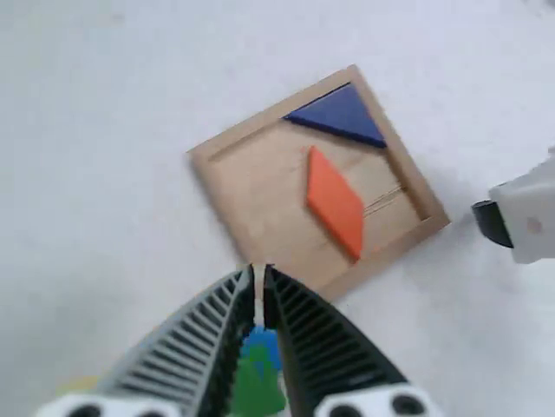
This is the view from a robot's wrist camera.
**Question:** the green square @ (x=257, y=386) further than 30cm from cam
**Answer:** Nope.

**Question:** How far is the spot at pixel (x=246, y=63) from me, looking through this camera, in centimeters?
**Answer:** 27.3cm.

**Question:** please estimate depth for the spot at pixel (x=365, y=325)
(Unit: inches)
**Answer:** 9.4in.

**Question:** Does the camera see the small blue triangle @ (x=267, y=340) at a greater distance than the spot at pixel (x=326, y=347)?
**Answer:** Yep.

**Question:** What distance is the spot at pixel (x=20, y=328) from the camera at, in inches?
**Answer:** 9.1in.

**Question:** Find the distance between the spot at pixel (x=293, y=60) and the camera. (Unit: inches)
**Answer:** 10.9in.

